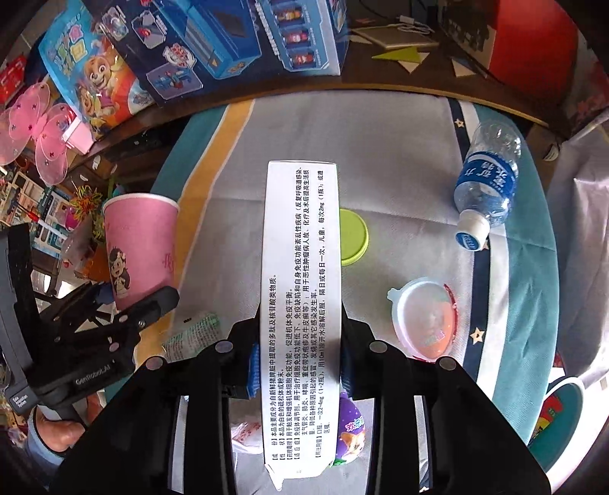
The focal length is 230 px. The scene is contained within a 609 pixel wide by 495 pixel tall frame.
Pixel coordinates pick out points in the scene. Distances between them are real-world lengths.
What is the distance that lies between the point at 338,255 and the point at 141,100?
636 mm

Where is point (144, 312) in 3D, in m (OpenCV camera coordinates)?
(-0.104, 0.045, 0.126)

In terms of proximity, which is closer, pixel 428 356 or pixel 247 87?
pixel 428 356

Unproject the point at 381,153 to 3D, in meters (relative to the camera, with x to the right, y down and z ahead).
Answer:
(0.094, -0.107, 0.247)

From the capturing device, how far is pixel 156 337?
23.2 cm

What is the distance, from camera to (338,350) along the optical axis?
3.40 inches

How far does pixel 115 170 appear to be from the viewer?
70.0 cm

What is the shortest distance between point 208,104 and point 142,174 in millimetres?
443

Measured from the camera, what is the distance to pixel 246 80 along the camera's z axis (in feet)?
1.066

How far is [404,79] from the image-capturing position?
0.262m

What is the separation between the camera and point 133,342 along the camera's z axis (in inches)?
4.23

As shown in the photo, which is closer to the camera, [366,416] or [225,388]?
[225,388]

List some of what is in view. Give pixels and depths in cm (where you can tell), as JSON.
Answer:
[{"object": "purple wrapper", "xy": [350, 430]}, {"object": "striped mat", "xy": [400, 152], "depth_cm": 24.2}, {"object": "plastic water bottle", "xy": [487, 182]}, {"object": "lime lid", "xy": [353, 236], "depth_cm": 21.3}, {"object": "jelly cup", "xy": [426, 320], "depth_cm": 17.5}, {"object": "long white medicine box", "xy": [300, 304], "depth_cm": 8.9}]

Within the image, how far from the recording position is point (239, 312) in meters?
0.223

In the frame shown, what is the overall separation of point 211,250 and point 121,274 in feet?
0.412

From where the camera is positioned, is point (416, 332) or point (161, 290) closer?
point (161, 290)

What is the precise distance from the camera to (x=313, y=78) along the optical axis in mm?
300
